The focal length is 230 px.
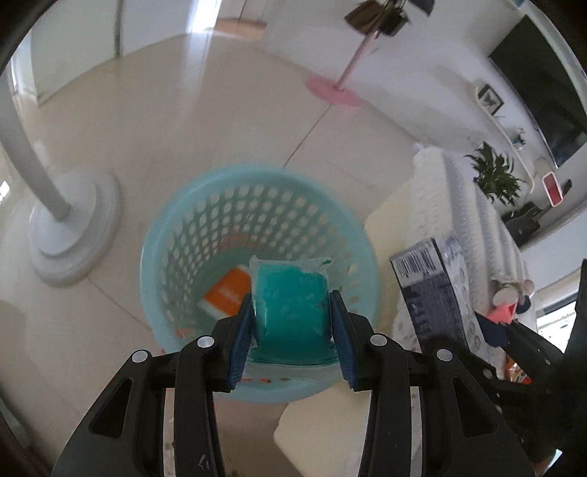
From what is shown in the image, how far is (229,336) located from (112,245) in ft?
1.872

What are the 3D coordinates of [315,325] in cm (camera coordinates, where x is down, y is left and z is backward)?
(3.9, -1.0, -10.1)

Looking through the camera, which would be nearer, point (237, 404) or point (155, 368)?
point (155, 368)

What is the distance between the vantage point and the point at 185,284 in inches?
12.31

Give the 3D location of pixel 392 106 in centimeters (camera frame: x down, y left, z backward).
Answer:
(-96.0, -69.8, -127.6)

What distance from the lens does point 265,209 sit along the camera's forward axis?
332 millimetres

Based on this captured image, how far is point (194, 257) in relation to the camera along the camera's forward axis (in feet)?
1.080

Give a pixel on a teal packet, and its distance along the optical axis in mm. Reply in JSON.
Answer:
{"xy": [292, 304], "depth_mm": 105}

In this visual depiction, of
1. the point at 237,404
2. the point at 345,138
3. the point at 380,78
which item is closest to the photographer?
the point at 237,404

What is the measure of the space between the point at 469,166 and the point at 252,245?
5.918 ft

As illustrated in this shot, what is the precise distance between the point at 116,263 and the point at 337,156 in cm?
87.8

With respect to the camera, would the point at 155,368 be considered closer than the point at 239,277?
Yes

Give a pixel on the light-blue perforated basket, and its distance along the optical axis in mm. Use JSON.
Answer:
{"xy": [206, 227], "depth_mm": 305}

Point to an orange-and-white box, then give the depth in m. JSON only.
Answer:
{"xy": [225, 291], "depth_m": 0.402}

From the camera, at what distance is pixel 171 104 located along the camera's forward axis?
714 mm

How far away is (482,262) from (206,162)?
0.762 m

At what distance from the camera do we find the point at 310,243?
13.77 inches

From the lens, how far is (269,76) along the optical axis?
1.043m

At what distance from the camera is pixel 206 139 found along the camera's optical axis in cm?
69.1

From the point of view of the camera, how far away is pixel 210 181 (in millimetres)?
243
